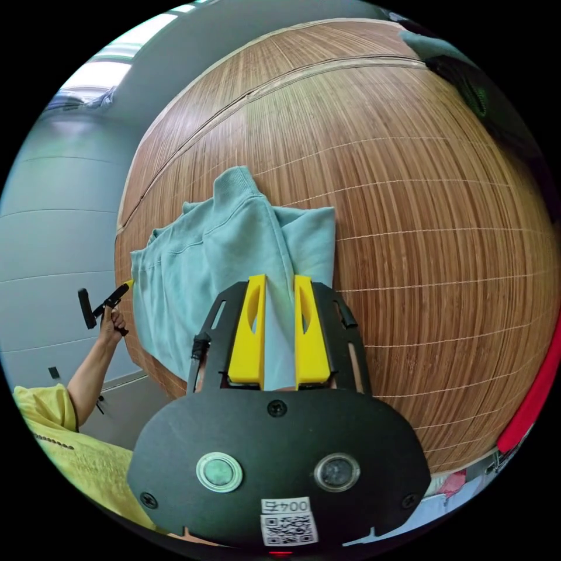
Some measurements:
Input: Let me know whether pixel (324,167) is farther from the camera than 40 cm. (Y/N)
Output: N
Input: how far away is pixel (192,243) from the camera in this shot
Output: 24.9 cm
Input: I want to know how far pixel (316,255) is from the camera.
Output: 15.7 cm
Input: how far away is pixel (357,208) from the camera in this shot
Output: 15.2 cm
